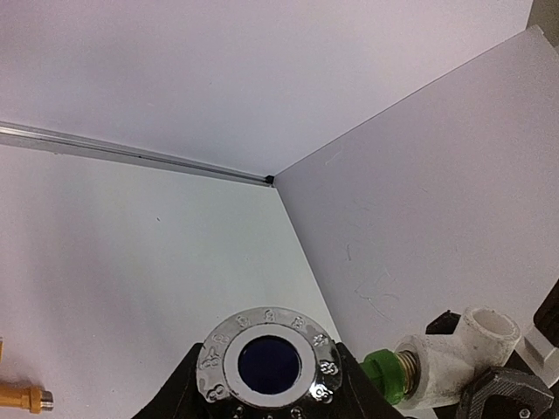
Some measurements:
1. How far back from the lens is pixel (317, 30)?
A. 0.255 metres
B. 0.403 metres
B. 0.403 metres
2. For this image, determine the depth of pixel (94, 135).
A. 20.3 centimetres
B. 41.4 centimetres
B. 41.4 centimetres
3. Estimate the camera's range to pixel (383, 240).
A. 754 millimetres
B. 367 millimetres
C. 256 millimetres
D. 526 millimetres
A. 754 millimetres
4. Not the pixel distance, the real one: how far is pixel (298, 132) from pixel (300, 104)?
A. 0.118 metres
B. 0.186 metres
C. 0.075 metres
A. 0.118 metres
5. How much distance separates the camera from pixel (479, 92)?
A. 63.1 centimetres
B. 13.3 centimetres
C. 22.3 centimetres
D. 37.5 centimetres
A. 63.1 centimetres
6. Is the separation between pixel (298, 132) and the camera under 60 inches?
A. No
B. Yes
B. Yes
